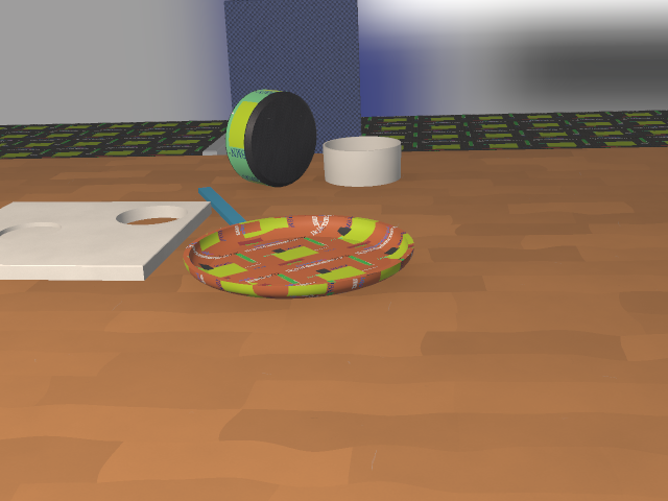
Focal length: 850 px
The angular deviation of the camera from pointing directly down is 72 degrees.
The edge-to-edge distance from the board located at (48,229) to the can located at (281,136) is 0.06 m.
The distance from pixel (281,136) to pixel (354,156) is 0.07 m.
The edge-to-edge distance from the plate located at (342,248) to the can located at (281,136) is 0.13 m.
